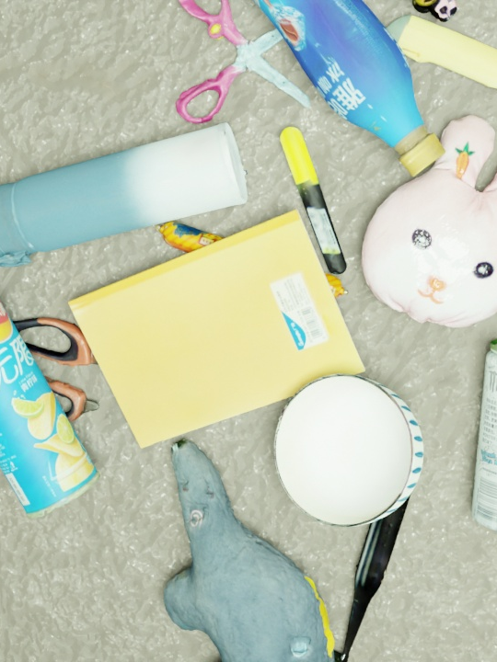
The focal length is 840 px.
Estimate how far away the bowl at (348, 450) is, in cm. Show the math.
Edges: (346, 375), (346, 526)
Physical size ≈ 12.0 cm
Size in the image = 526 − 375 = 151 px
Depth = focal length × physical size / size in the image = 840 × 12.0 / 151 = 66.8 cm
